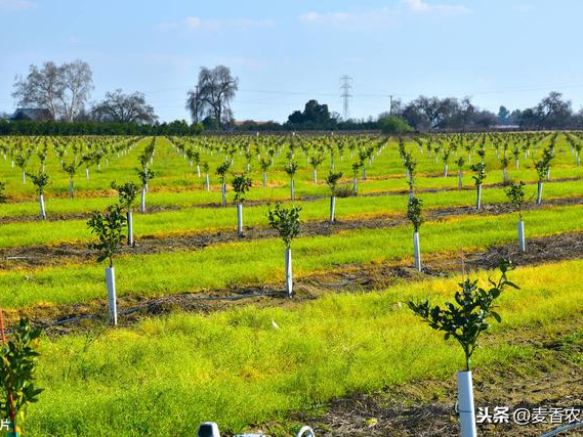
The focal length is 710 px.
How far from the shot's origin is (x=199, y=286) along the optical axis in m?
17.5

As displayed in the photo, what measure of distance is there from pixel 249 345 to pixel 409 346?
2.70 metres

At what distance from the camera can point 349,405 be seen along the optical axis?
9760 mm

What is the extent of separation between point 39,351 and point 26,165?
44774 millimetres

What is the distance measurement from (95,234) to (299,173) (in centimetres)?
2972

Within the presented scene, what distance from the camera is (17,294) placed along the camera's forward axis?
53.7 feet

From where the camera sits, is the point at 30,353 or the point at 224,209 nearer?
the point at 30,353

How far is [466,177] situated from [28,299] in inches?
1531

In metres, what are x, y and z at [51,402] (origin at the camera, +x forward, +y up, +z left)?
(9.17, -2.38, 3.09)

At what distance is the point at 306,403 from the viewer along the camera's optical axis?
31.8 feet

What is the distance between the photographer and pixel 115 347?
39.8 feet

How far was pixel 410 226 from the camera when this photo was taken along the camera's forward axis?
26.9 metres

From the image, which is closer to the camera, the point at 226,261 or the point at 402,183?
the point at 226,261

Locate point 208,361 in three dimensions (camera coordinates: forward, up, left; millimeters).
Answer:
(11368, -2286, 1323)

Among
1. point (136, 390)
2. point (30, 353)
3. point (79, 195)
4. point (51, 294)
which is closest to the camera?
point (30, 353)

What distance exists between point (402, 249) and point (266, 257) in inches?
171

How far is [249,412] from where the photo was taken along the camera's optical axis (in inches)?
360

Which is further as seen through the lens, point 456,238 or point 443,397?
point 456,238

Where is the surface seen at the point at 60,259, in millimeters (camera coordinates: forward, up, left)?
(21292, -1227, 6900)

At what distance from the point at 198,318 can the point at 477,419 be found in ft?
21.1

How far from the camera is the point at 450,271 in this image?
65.1 feet

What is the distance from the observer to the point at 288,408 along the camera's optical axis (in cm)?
943

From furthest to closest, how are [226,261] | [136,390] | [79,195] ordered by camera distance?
[79,195] > [226,261] > [136,390]
